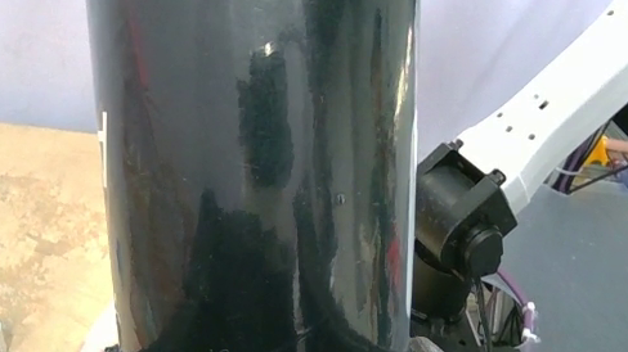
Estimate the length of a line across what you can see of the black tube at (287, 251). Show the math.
True size ≈ 5.4 cm
Edges: (112, 251), (409, 251)
Size in the image = 409 − 112 = 297 px
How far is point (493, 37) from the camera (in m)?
0.652
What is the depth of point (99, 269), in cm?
48.2
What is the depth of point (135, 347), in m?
0.102
